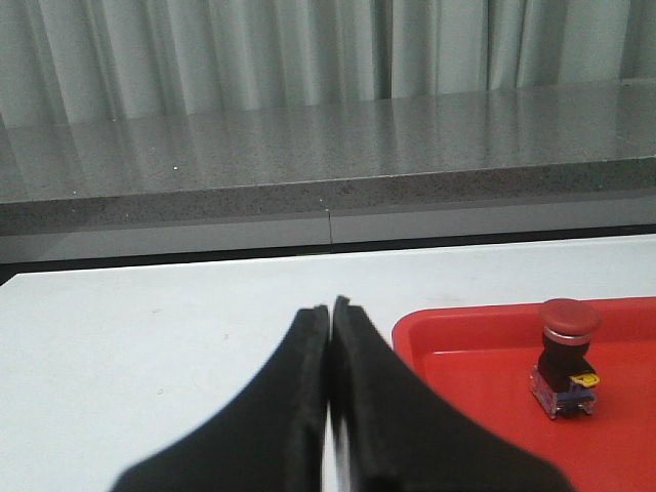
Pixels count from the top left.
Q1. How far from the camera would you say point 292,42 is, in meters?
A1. 1.166 m

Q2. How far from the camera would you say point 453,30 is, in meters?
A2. 1.132 m

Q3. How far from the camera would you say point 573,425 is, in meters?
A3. 0.343 m

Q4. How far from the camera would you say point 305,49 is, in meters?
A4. 1.148 m

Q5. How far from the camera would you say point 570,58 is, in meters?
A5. 1.186 m

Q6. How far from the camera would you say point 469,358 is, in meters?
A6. 0.418 m

